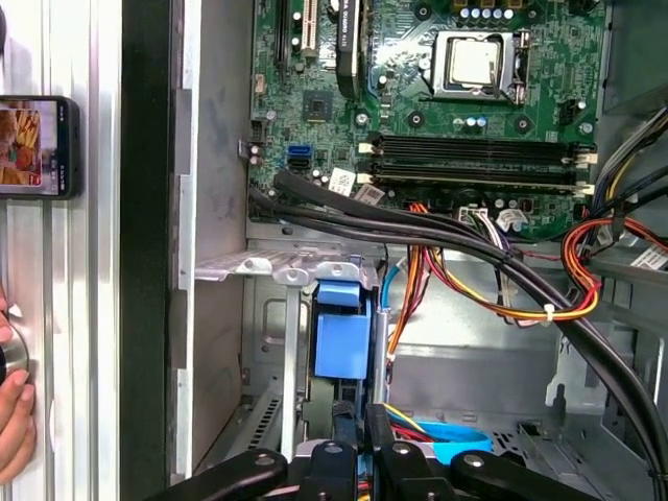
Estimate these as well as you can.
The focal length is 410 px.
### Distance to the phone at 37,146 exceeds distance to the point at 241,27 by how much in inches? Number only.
1.7

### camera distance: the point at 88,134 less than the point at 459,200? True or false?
false

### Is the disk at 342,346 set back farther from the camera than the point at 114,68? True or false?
false

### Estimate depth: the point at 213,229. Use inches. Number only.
9.8

